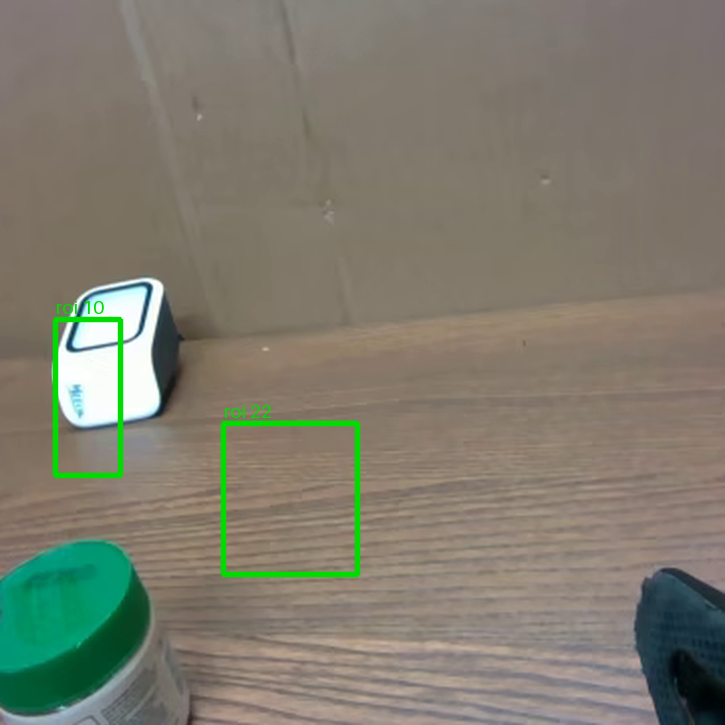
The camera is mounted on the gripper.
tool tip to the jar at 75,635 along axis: 10 cm
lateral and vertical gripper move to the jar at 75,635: Left by 9 cm and down by 12 cm
